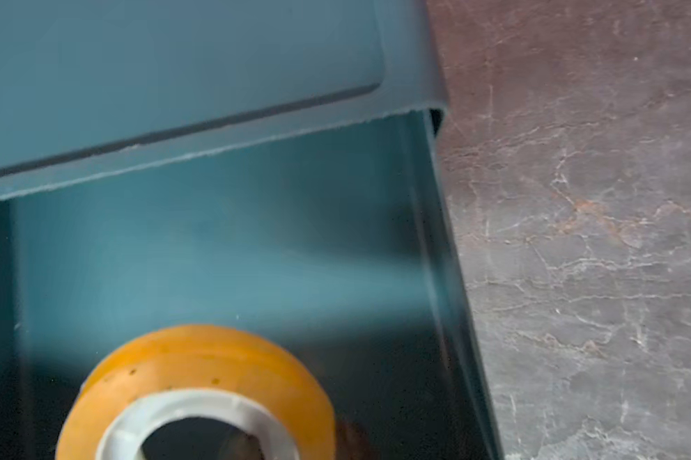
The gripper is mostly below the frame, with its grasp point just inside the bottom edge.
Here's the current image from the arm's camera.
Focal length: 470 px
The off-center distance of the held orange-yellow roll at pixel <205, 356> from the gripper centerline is 18 millimeters to the left.
